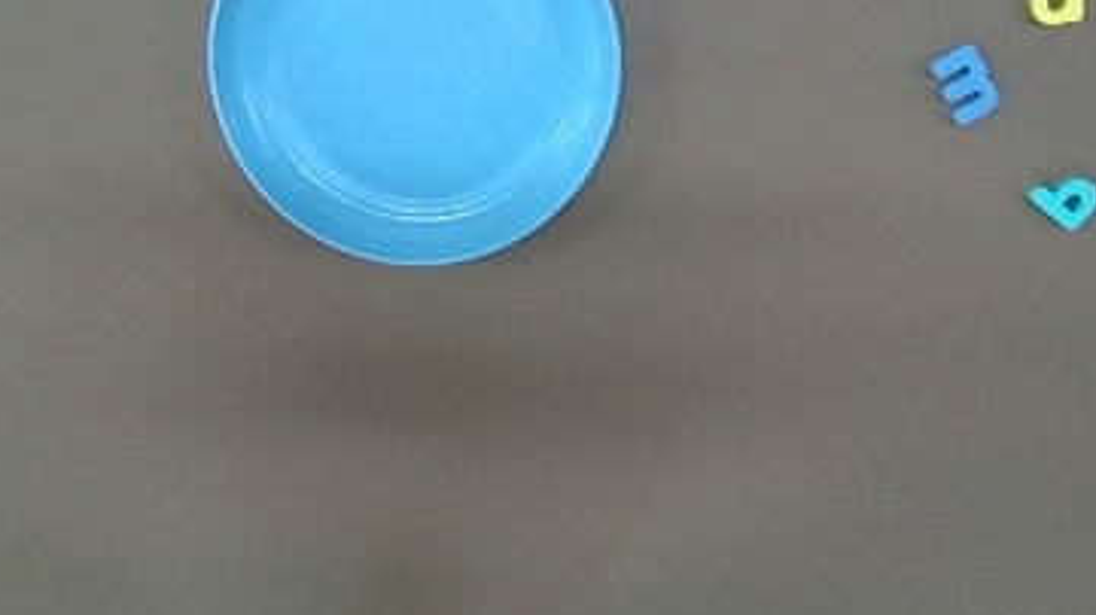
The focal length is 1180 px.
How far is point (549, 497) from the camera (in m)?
0.657
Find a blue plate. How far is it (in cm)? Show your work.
Position in the image: (412, 41)
Opposite edges: (211, 59), (619, 59)
Span in pixels = 619 - 211 = 408 px
True span ≈ 19.6 cm
Depth = focal length · true span / span in pixels = 1180 · 19.6 / 408 = 56.7 cm
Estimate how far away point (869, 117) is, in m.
0.599
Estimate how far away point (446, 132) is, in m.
0.594
